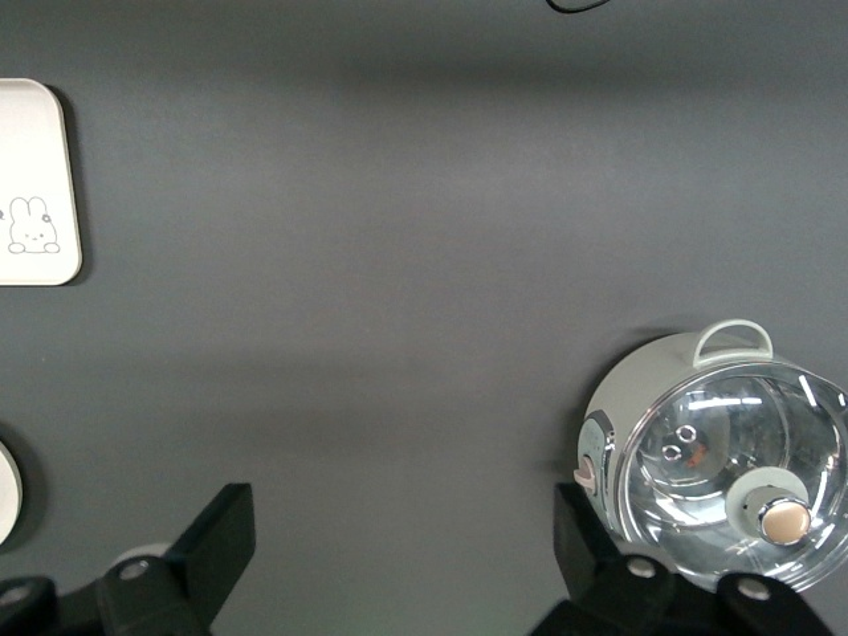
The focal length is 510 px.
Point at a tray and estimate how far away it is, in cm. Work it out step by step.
Pixel: (39, 183)
Edges: (41, 84), (41, 285)
Size in the image = 285 - 84 = 201 px
Physical size ≈ 22.0 cm
Depth = focal length * physical size / size in the image = 510 * 22.0 / 201 = 55.8 cm
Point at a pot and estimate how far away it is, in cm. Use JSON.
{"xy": [721, 457], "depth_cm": 55.8}
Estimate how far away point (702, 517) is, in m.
0.56
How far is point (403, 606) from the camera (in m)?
0.66
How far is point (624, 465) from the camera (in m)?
0.48
